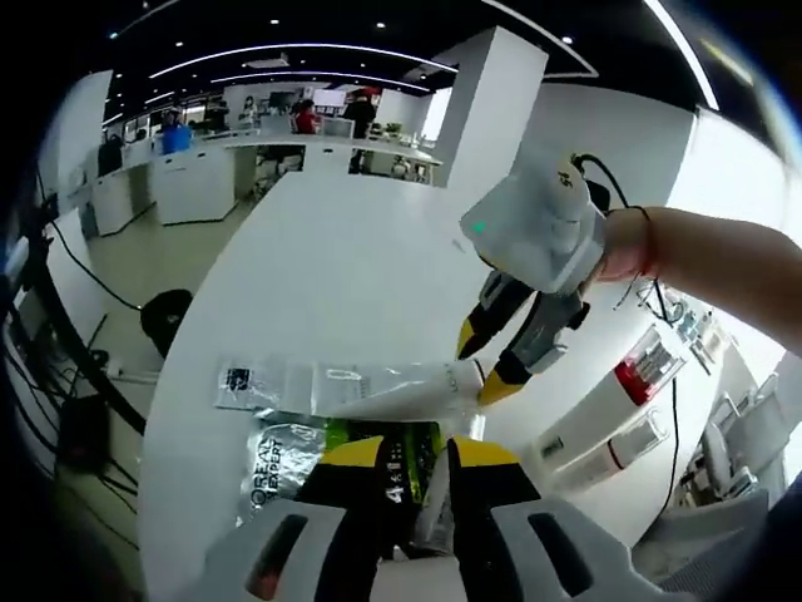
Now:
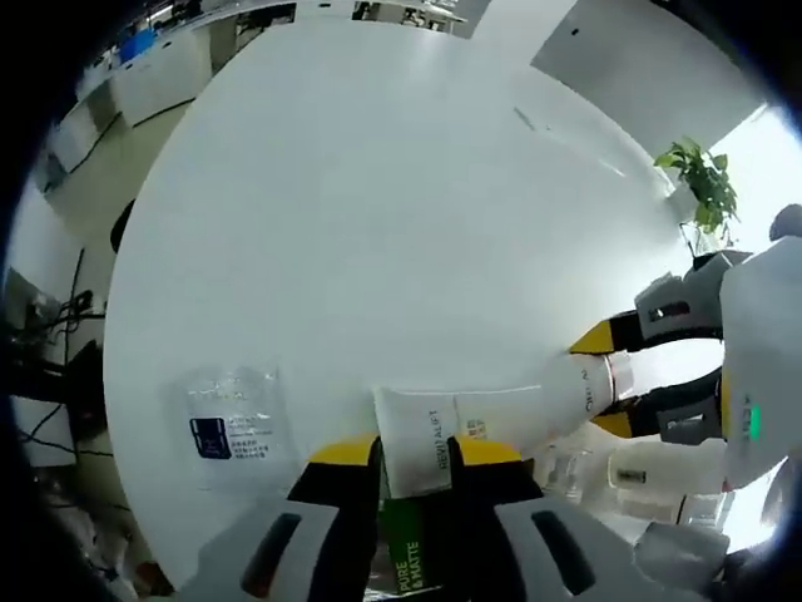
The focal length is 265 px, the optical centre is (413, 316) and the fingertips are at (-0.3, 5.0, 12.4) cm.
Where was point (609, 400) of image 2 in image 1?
[479, 384]
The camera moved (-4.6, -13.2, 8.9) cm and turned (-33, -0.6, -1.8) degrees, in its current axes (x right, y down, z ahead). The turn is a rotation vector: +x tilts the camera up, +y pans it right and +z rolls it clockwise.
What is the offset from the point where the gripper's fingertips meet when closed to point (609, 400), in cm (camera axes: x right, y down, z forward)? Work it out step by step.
In image 1: (479, 384)
Lens distortion: too large to triangulate
Estimated depth ≈ 13.4 cm
Right of the camera ≈ 13.1 cm
Down from the camera ≈ 5.6 cm
Offset = (right, down, depth) - fingertips = (13.1, 5.6, 13.4) - (-0.3, 5.0, 12.4) = (13.4, 0.6, 1.0) cm
Between the fingers? no
